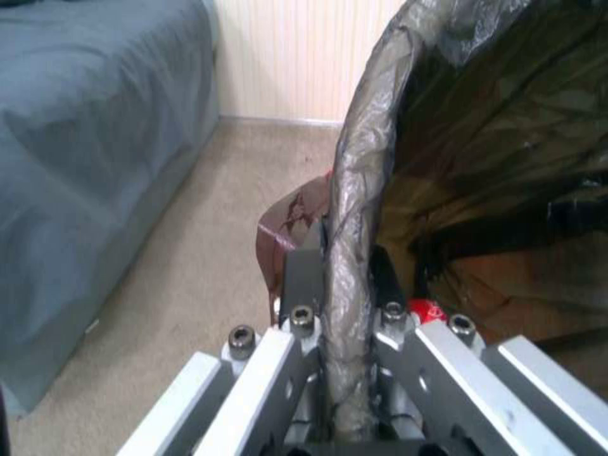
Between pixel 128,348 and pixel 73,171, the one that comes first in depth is pixel 73,171.
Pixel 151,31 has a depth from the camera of 22.6 inches.
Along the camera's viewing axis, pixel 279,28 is 35.3 inches out.
